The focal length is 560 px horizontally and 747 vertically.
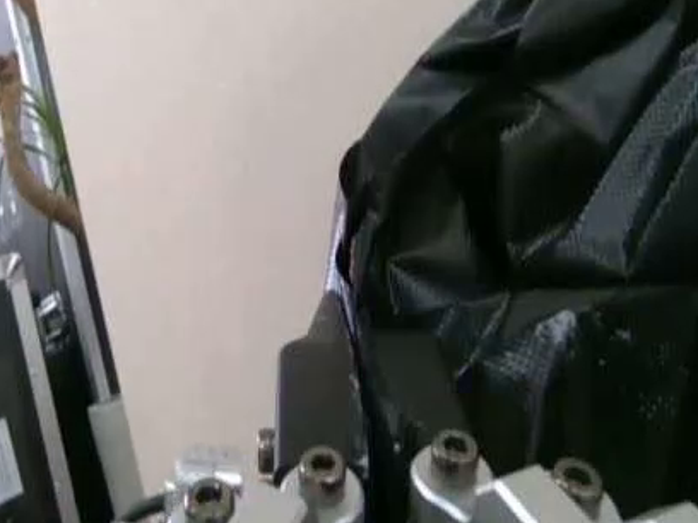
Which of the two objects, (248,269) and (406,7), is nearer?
(406,7)

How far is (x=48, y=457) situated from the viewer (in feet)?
3.246

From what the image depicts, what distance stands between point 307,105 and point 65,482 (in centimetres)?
87.1

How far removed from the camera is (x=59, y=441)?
39.69 inches

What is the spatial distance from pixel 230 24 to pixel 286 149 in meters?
0.096

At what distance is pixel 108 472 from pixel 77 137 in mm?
575

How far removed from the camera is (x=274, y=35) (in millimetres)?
436

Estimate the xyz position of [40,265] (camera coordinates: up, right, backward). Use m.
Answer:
(-0.007, -0.843, -1.435)

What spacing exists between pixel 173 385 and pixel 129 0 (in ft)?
0.963

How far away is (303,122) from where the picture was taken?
42.8cm

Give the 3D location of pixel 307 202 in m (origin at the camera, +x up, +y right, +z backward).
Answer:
(0.034, -0.034, -0.434)

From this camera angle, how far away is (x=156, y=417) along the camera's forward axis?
23.56 inches

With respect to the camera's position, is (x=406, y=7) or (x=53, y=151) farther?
(x=53, y=151)

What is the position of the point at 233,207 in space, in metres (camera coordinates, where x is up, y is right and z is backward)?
(0.035, -0.102, -0.484)

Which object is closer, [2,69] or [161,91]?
[161,91]

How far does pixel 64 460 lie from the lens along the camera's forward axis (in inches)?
39.64

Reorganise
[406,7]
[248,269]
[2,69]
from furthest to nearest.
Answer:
[2,69] > [248,269] > [406,7]

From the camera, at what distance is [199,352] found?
21.14 inches

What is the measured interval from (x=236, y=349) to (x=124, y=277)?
18.7 cm

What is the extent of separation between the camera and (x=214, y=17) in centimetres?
47.3

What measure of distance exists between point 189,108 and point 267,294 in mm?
152

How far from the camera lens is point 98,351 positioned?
4.370 feet

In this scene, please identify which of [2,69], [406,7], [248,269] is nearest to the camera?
[406,7]
